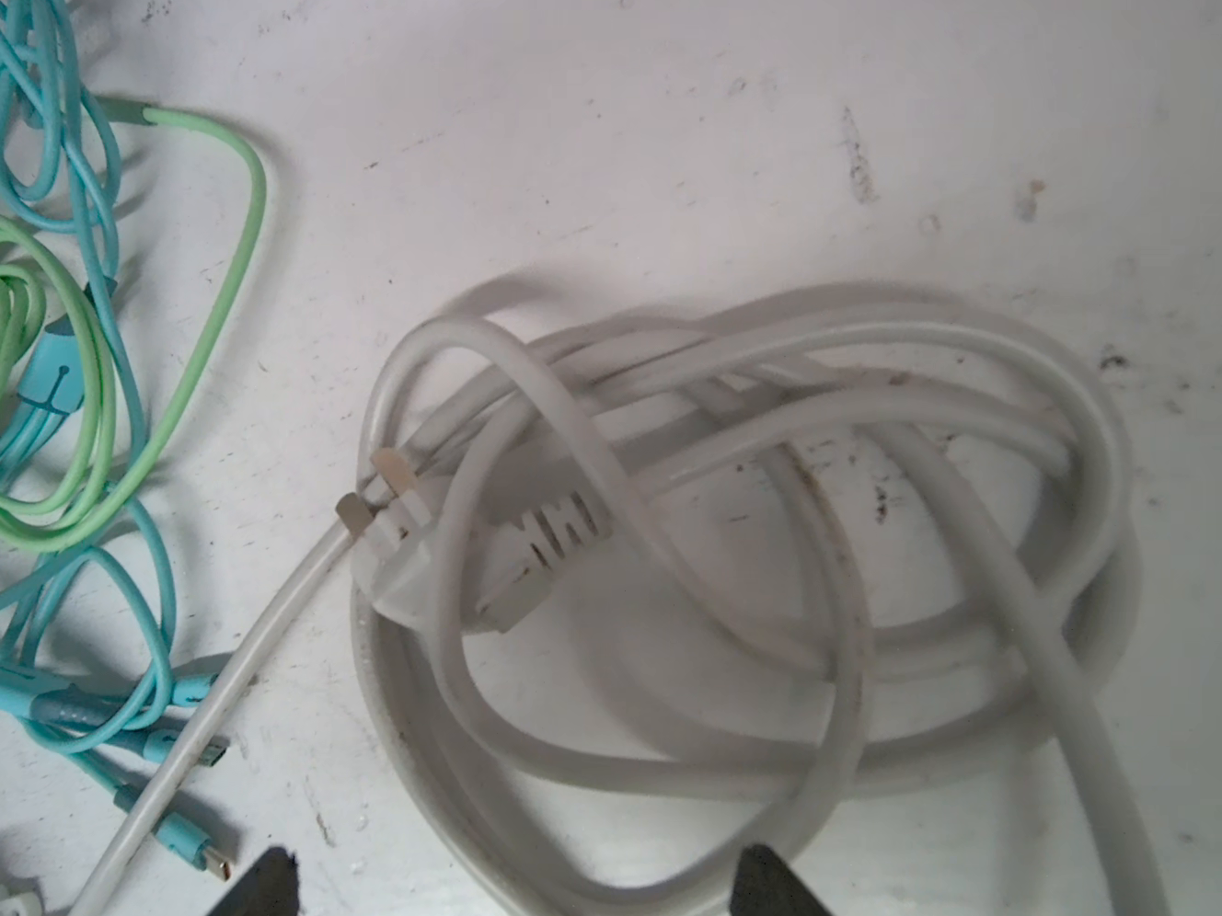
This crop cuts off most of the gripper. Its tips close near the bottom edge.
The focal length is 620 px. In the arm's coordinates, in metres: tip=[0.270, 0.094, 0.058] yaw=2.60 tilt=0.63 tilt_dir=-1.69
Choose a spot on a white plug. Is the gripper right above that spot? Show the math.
White plug: pixel (519, 553)
Spot straight below the gripper: (567, 793)
Offset right in the picture ≈ -0.008 m
Offset up in the picture ≈ 0.048 m
Picture right, in the arm's axes = (cos(yaw), sin(yaw)) = (cos(2.60), sin(2.60)) = (-0.857, 0.516)
Picture up, in the arm's axes = (-sin(yaw), cos(yaw)) = (-0.516, -0.857)
Move = offset right * picture right + offset up * picture up = -0.008 * (-0.857, 0.516) + 0.048 * (-0.516, -0.857) = (-0.018, -0.045) m
New position = tip + move = (0.270, 0.094) + (-0.018, -0.045) = (0.252, 0.049) m
Distance to move = sqrt((-0.018)^2 + (-0.045)^2) = 0.048 m
Lined up (within 0.02 m)? 0.048 >= 0.02, so no
